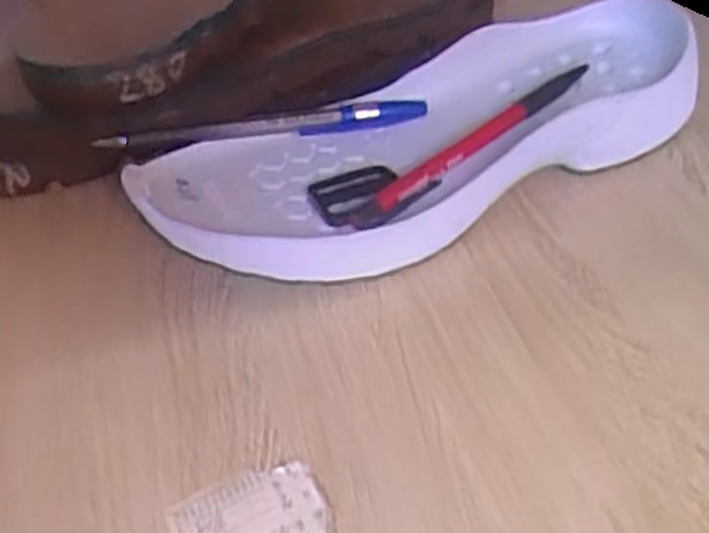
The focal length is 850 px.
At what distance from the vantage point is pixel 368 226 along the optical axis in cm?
33.4

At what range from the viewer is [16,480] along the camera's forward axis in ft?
0.975

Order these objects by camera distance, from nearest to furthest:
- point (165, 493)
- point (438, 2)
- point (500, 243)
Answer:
1. point (165, 493)
2. point (500, 243)
3. point (438, 2)

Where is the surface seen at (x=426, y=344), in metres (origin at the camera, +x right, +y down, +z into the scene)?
(0.028, 0.030, 0.325)

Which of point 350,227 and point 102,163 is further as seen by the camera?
point 102,163

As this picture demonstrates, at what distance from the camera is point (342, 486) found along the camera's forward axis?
0.288 metres

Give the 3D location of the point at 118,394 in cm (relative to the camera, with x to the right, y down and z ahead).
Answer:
(-8.9, 4.8, 32.2)

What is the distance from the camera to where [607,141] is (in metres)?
0.371

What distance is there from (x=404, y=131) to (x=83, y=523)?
217 mm

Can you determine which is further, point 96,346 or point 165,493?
point 96,346

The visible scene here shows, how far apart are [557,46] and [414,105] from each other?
8.2cm

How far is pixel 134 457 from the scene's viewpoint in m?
0.299

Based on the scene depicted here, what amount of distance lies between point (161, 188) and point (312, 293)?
74 mm

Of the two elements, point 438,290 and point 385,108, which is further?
point 385,108

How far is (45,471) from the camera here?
29.8 centimetres

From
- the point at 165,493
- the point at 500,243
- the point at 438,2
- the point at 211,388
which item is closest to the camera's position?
the point at 165,493

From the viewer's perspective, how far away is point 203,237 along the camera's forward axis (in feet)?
1.076

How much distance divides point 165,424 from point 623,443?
161 mm

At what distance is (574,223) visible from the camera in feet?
1.207

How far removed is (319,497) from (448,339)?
8.4 centimetres

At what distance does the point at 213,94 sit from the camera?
0.375 meters

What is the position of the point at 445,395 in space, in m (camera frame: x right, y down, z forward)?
(0.033, 0.047, 0.310)
